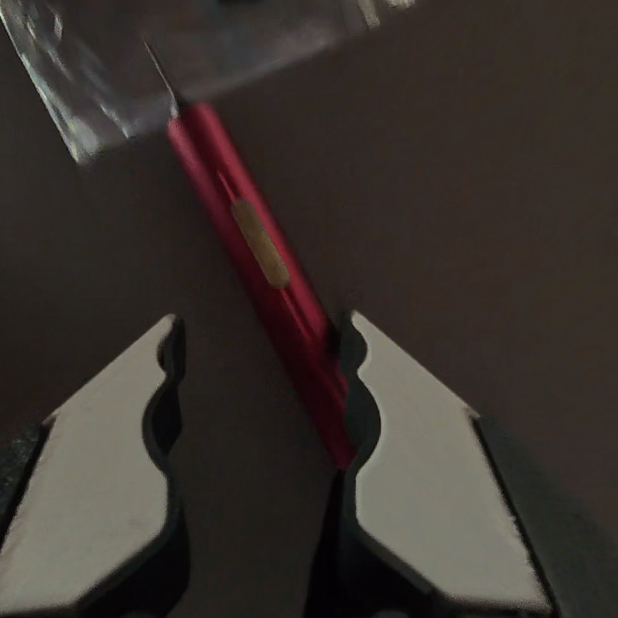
How far would I have to move to get from the spot at [293, 152] to the spot at [128, 60] in a straight line (inches)? Answer: 3 inches or so.
Estimate depth: the spot at [522, 556]. Use inches. Answer: I'd say 3 inches.
Distance of the spot at [128, 60] from the lens (inches)? Answer: Approximately 7 inches.
Which would the camera see as farther away: the spot at [468, 382] or the spot at [410, 453]? Answer: The spot at [468, 382], I'd say.
